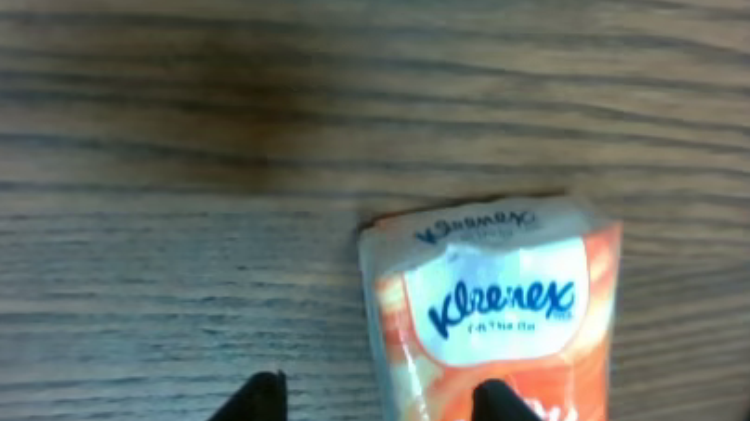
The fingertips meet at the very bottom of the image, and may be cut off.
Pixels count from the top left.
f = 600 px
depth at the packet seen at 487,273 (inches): 4
